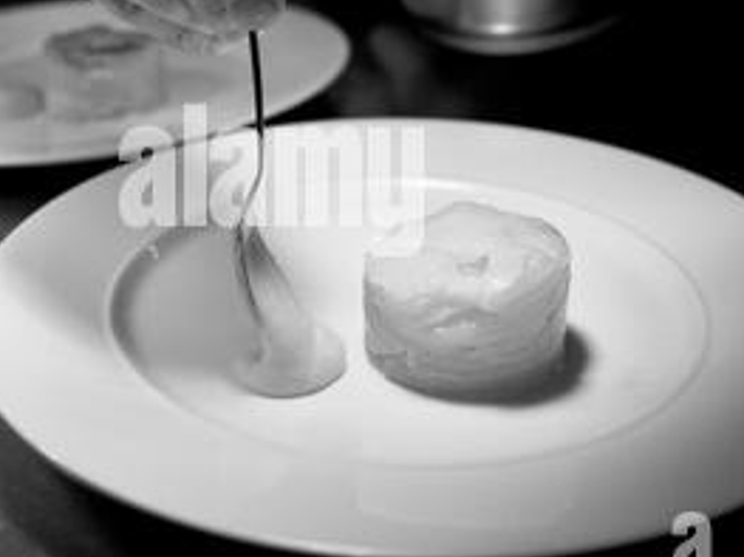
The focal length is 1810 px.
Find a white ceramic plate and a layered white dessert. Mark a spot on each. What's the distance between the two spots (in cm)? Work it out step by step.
White ceramic plate: pixel (408, 462), depth ≈ 58.8 cm
Layered white dessert: pixel (468, 303), depth ≈ 62.3 cm
Difference across the image ≈ 5.5 cm
Depth difference = 62.3 − 58.8 = 3.5 cm
Distance = √(difference across the image² + depth difference²) = √(5.5² + 3.5²) = 6.5 cm
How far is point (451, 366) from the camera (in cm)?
62.7
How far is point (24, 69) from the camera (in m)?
0.907
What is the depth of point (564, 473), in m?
0.547
